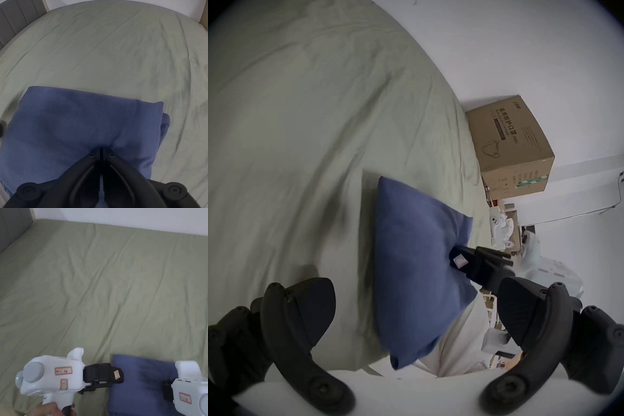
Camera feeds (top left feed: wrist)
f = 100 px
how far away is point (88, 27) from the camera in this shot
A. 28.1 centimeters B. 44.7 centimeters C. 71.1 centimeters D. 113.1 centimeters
A. 28.1 centimeters
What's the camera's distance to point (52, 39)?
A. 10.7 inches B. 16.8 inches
A. 10.7 inches
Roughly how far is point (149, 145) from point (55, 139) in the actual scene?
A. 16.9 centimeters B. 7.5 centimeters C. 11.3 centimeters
C. 11.3 centimeters
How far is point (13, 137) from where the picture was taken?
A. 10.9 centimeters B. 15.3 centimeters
A. 10.9 centimeters
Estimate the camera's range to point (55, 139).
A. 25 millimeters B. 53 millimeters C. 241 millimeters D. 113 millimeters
D. 113 millimeters
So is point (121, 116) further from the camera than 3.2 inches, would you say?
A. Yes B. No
A. Yes
